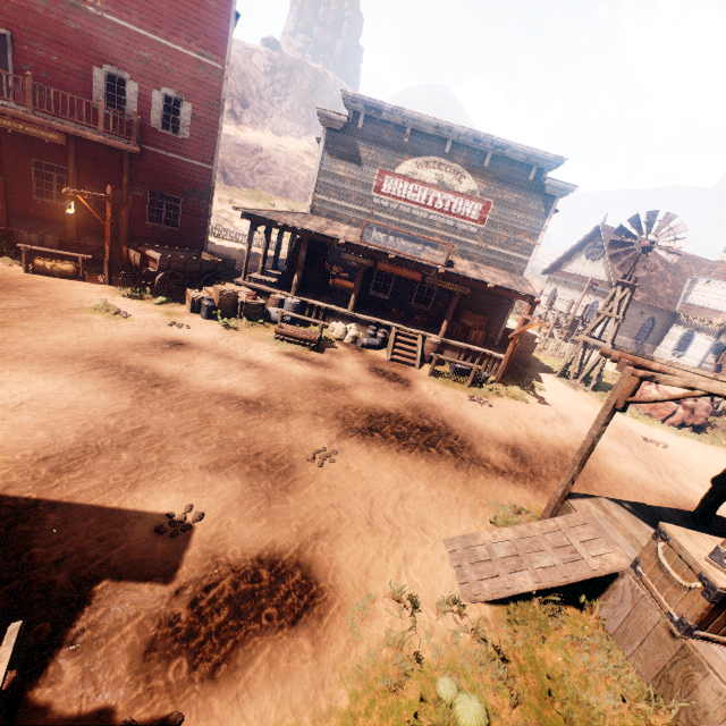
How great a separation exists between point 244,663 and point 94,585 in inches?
74.5

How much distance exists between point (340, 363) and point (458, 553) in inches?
299

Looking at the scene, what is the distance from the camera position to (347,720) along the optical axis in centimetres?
355

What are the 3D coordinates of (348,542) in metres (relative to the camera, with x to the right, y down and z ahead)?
(-0.22, 2.75, 5.55)

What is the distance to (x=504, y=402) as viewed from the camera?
43.4 ft

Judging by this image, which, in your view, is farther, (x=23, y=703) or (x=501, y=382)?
(x=501, y=382)

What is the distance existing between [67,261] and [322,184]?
32.7 feet

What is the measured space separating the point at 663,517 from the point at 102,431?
34.0 feet

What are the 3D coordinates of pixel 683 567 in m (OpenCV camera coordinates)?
(4.04, 2.58, 4.57)

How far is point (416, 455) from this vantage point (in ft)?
27.4

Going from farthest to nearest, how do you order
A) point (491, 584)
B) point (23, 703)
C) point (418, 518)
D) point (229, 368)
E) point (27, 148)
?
point (27, 148) > point (229, 368) > point (418, 518) > point (491, 584) > point (23, 703)

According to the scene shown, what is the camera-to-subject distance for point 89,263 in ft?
47.4

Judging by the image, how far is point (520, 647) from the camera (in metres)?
4.74

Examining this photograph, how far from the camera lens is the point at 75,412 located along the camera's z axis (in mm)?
6578

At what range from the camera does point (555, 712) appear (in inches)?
163

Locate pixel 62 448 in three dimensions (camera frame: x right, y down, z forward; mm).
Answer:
(-4746, 1355, 5742)

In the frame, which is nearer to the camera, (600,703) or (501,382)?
(600,703)

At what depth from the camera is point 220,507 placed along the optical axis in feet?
18.0

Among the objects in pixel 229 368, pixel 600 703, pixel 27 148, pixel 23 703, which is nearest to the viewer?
pixel 23 703

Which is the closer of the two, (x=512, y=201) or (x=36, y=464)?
(x=36, y=464)

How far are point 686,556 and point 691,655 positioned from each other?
3.52 feet

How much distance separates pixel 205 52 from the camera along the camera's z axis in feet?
50.5

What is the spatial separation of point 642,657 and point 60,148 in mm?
22669
